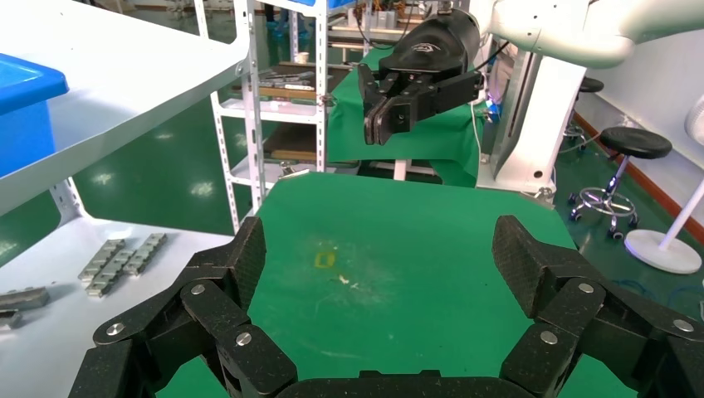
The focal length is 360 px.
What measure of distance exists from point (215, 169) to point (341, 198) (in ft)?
6.280

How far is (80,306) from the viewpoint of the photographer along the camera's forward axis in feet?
1.948

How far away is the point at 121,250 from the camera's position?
70.2cm

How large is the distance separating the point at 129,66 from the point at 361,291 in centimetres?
45.6

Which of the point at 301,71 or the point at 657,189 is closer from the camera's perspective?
the point at 301,71

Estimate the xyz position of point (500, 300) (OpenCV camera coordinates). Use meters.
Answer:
(0.219, 0.145, 0.536)

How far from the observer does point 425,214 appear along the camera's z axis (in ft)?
2.339

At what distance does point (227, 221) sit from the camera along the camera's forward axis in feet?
6.491

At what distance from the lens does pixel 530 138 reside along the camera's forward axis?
178.9 cm

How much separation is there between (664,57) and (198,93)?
10.329 ft

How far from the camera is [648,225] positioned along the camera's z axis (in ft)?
7.129

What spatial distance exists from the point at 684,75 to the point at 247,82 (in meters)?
2.847

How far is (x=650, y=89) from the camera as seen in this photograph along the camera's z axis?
252.3 cm

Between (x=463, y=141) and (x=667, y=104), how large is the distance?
201.8 cm

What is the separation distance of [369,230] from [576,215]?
2032 millimetres

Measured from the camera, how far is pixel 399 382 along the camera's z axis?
0.071 meters

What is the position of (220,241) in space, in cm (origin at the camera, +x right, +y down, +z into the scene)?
(-27.7, 8.0, 75.4)

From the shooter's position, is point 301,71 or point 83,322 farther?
point 301,71

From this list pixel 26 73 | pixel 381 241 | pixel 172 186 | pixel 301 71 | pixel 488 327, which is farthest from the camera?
pixel 172 186

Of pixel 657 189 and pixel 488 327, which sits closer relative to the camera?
pixel 488 327

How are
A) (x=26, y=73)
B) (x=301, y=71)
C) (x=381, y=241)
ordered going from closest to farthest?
(x=26, y=73) < (x=381, y=241) < (x=301, y=71)

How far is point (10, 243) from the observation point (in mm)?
1709

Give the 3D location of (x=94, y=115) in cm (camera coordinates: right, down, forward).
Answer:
(-27.2, -9.3, 37.7)
